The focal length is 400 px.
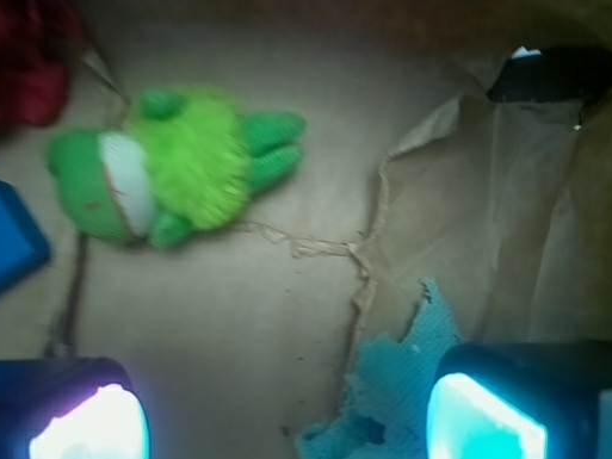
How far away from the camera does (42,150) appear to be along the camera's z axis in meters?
0.13

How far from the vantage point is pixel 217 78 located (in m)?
0.14

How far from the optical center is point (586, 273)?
11.8 centimetres

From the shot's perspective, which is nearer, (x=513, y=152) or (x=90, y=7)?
(x=90, y=7)

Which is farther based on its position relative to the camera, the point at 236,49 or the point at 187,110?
the point at 236,49

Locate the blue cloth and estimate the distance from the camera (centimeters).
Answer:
(382, 448), 11.0 centimeters

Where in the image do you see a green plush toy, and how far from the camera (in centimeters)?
[167,167], 11.0 centimeters

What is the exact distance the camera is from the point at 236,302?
0.15 m

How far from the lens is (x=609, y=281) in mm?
112

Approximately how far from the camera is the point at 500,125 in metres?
0.15

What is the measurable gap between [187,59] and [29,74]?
52 millimetres

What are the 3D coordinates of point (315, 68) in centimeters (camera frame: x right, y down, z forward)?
(0.4, -5.9, 14.6)

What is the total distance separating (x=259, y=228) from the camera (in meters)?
0.15

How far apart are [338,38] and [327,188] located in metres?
0.05

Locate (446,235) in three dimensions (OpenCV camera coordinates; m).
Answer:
(0.054, 0.002, 0.155)

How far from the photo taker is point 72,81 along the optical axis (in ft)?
0.42

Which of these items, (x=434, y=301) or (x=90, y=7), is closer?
(x=90, y=7)

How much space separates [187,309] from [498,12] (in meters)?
0.14
